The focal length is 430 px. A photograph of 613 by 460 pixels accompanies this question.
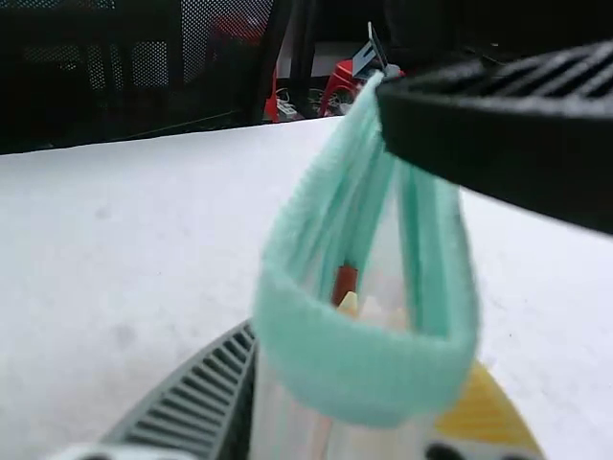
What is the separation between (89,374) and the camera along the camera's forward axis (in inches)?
10.47

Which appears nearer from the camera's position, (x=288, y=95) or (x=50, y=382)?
(x=50, y=382)

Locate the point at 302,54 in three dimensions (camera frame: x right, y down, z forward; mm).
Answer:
(-24, -854, 2123)

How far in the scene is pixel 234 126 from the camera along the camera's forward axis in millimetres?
717

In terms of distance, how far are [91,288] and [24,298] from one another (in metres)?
0.043

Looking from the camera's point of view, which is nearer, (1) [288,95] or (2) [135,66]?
(2) [135,66]

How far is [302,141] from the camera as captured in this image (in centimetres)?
52.9

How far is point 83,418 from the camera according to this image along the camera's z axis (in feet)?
0.803

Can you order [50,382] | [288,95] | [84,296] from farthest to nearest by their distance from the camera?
[288,95]
[84,296]
[50,382]

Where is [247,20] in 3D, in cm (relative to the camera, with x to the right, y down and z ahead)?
(-7.8, -27.3, 57.0)

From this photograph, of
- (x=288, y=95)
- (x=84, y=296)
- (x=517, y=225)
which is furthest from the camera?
(x=288, y=95)

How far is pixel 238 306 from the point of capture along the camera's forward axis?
1.051ft

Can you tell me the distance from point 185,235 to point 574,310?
0.336 meters

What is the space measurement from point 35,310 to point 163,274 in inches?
3.37

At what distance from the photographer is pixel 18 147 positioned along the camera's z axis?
57.8cm

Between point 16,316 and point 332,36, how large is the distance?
211.5 cm

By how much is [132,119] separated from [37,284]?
361 mm

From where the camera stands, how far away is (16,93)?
1.712 ft

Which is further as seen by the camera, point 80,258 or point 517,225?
point 517,225

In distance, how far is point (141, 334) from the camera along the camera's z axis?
0.291 meters

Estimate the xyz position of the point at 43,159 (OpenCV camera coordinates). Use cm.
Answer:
(-25.9, -6.8, 42.6)

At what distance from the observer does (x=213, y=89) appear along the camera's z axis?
0.642m

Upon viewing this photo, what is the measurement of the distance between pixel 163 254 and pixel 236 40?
1.200ft
